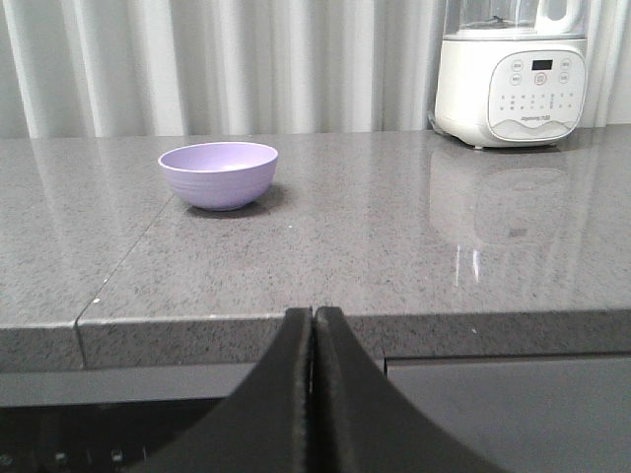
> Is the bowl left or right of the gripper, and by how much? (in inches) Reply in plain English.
Measured sideways from the fingers, the position of the bowl is 3.8 inches to the left.
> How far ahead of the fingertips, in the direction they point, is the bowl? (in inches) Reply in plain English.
To be level with the bowl, the gripper must still advance 14.9 inches.
